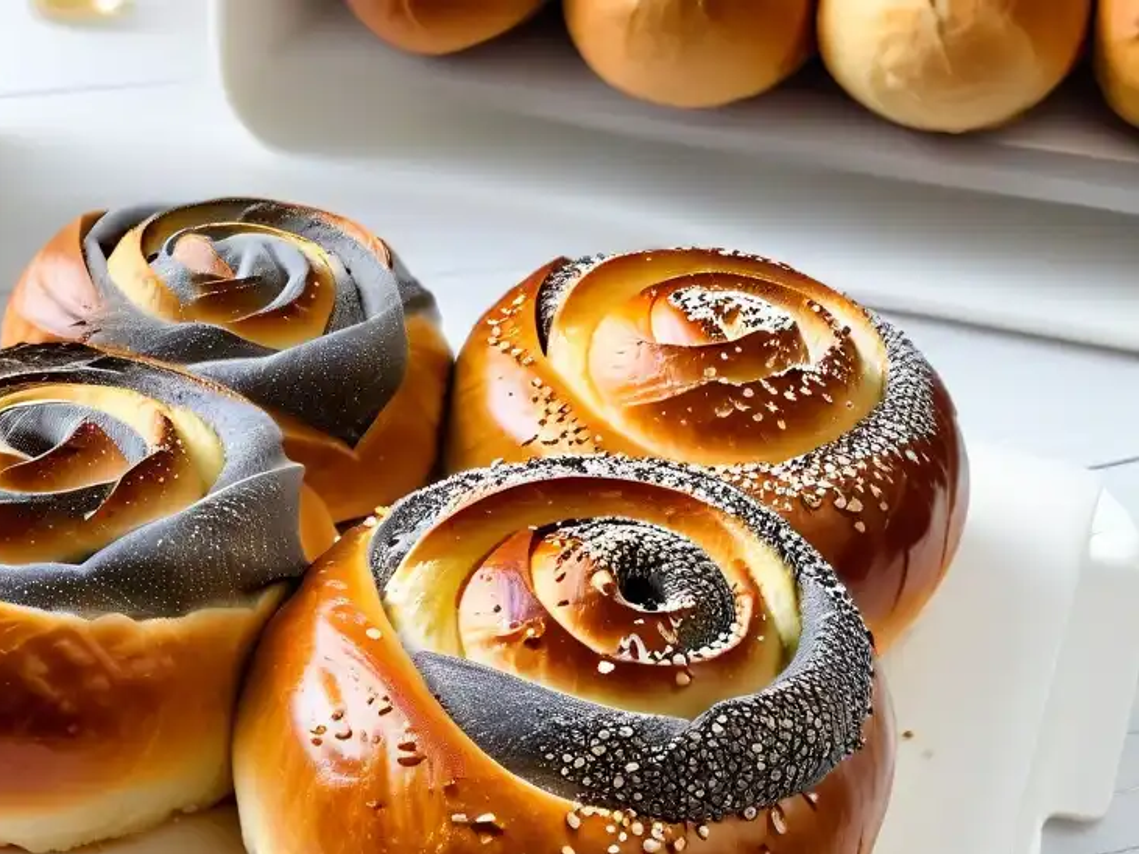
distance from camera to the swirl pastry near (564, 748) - 38.3 cm
